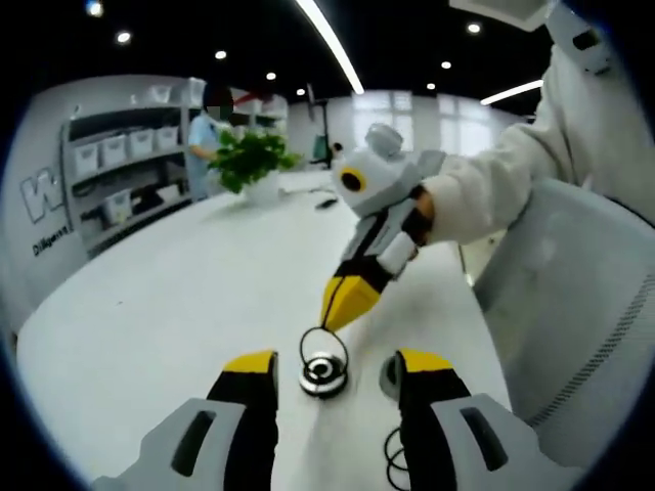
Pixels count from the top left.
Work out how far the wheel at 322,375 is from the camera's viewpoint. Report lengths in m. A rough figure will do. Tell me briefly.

Looking through the camera, the wheel at 322,375 is about 0.16m away.

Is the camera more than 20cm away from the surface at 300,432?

No.

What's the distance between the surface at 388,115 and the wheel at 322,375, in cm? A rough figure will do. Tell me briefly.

From the surface at 388,115 to the wheel at 322,375 it is 542cm.

